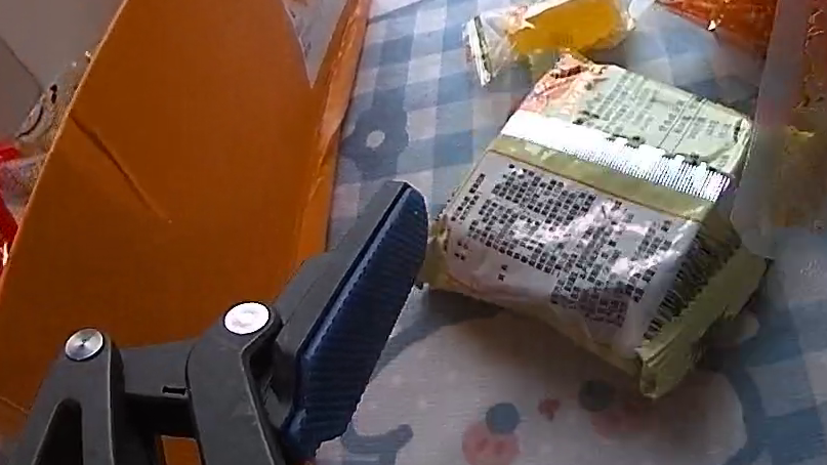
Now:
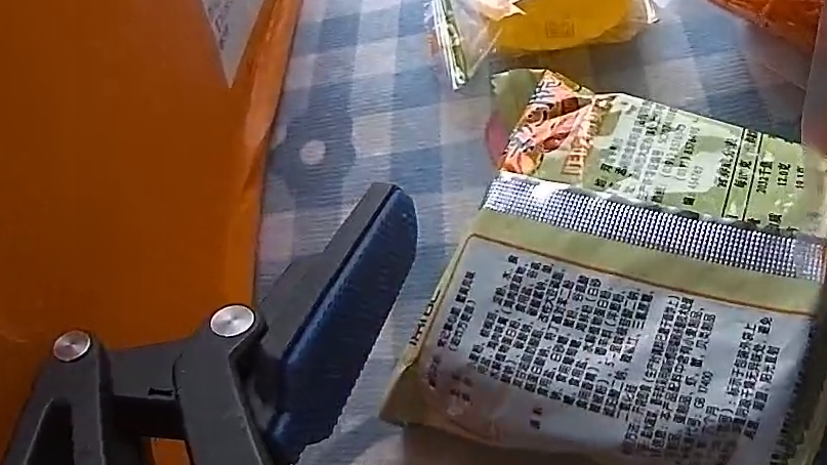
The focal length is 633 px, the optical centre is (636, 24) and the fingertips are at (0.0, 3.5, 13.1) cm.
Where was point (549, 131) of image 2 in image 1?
[555, 87]
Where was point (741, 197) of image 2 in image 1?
[675, 139]
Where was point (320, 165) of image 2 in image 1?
[380, 148]
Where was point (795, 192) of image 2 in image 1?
[716, 140]
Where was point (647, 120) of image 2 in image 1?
[624, 84]
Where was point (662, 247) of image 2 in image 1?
[610, 166]
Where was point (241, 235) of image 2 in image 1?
[317, 204]
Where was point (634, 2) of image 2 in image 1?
[619, 16]
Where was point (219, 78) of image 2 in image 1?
[304, 81]
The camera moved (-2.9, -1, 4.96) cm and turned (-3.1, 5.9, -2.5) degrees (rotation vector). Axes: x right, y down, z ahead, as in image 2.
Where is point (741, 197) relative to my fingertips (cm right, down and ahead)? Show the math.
Match in image 1: (675, 139)
Lens distortion: small
Without the rotation = (675, 139) rotated by (3.1, -5.9, 2.5) degrees = (605, 104)
Disparity in x = 605 − 741 = -136 px
Pixels from centre = 605 − 636 = -31 px
Depth = (focal length × move right − pixels from centre × move ahead) / disparity = (633 × (-2.9) − (-31) × 4.96) / (-136) = (-1835.7 − (-153.76)) / (-136) = -1681.94 / (-136) = 12.4 cm
Right of the camera = (x − centre x) × depth / focal length = (741 − 636) × 12.4 / 633 = 2.1 cm
Down from the camera = (y − centre y) × depth / focal length = (197 − 24) × 12.4 / 633 = 3.4 cm
From the fingertips = (right, down, depth) − fingertips = (2.1, 3.4, 12.4) − (0.0, 3.5, 13.1) = (2.1, -0.1, -0.7) cm
Would closing now pinch that exact spot? maybe
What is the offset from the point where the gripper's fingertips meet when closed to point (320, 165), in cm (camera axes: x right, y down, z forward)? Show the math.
Match in image 1: (380, 148)
Lens distortion: too large to triangulate
Depth ≈ 15.9 cm
Right of the camera ≈ -8.9 cm
Down from the camera ≈ 4.0 cm
From the fingertips = (right, down, depth) − fingertips = (-8.9, 4.0, 15.9) − (0.0, 3.5, 13.1) = (-8.9, 0.5, 2.8) cm
Would closing now pinch that exact spot? no
